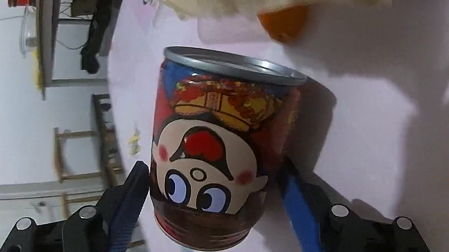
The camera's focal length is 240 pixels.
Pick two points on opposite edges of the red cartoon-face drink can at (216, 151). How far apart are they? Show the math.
Actual size ≈ 5.0 cm
Edges: (153, 138), (279, 165)
Size in the image = √((279 - 153)² + (165 - 138)²) = 129 px
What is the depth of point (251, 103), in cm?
7.2
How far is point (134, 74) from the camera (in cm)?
29.0
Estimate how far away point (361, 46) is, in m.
0.068
